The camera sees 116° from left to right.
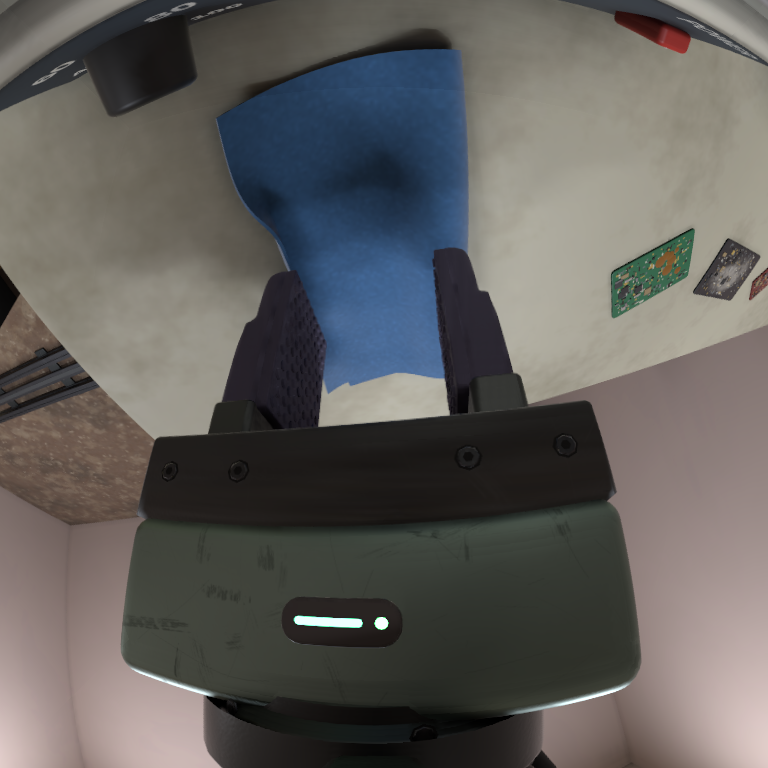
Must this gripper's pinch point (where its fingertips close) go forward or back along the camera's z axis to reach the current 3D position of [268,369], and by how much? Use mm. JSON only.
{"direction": "back", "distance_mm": 36}

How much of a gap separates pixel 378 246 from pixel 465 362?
7.8 centimetres

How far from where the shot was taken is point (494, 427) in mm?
65

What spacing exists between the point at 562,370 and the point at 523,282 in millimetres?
105

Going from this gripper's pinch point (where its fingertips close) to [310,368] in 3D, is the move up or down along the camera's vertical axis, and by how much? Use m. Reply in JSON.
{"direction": "down", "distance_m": 0.024}

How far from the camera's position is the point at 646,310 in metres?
0.218

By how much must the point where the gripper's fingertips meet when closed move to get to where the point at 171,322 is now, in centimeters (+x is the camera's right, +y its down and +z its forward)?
(-8.9, 0.2, 1.7)

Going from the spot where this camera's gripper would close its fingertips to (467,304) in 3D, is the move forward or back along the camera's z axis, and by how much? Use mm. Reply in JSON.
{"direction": "back", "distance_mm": 35}

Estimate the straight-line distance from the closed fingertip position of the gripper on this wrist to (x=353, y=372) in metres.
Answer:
0.072

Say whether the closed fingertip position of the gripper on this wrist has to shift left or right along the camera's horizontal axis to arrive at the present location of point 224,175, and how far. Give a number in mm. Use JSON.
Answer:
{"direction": "left", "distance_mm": 49}

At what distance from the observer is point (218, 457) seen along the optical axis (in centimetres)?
7.1

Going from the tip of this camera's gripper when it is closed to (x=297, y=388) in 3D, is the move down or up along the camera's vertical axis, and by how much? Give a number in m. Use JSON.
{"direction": "down", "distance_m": 0.030}

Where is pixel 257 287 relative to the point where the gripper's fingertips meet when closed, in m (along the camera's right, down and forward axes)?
(-0.048, -0.011, 0.016)

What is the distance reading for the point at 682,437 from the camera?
973 millimetres

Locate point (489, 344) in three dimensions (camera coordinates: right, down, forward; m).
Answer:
(0.024, -0.009, 0.084)

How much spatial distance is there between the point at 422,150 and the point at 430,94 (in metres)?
0.019

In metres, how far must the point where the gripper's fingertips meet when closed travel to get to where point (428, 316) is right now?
0.042

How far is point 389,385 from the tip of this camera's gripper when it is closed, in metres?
0.095

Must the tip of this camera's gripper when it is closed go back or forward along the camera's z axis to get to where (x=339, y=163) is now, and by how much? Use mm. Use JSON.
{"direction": "back", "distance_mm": 18}

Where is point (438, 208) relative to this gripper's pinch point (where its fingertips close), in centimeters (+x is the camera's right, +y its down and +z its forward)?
(2.2, -3.2, -0.8)
